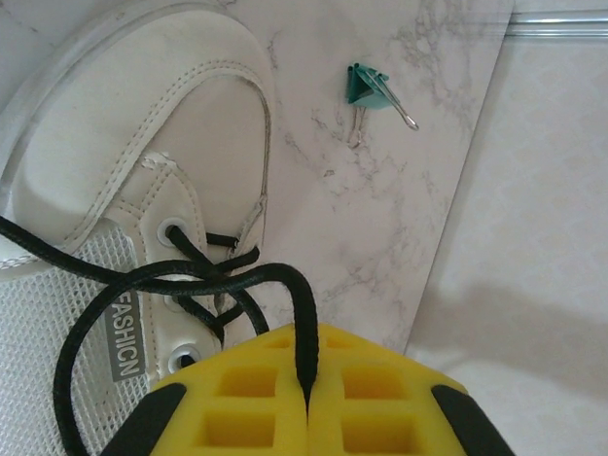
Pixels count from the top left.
(1) Please report the distance between the lens and the white sneaker located at (110, 139). Answer in a sentence.
Solution: As far as I can tell, the white sneaker located at (110, 139) is 99 mm from the camera.
(2) Estimate the distance from the camera to the small green binder clip located at (368, 86). Answer in a sentence.
Solution: The estimated depth of the small green binder clip located at (368, 86) from the camera is 262 mm.
(3) So how far away from us is pixel (79, 428) in this picture? Tell me briefly.
Solution: In camera coordinates, pixel (79, 428) has a depth of 102 mm.
(4) In this picture, how far from the camera is pixel (412, 177)? Answer in a sentence.
Solution: From the viewpoint of this photo, pixel (412, 177) is 437 mm away.
(5) Report the depth value at pixel (435, 170). Tell me briefly.
Solution: The camera sees pixel (435, 170) at a depth of 504 mm.
(6) Report the depth value at pixel (408, 308). Tell me briefly.
Solution: The distance from the camera to pixel (408, 308) is 592 mm.
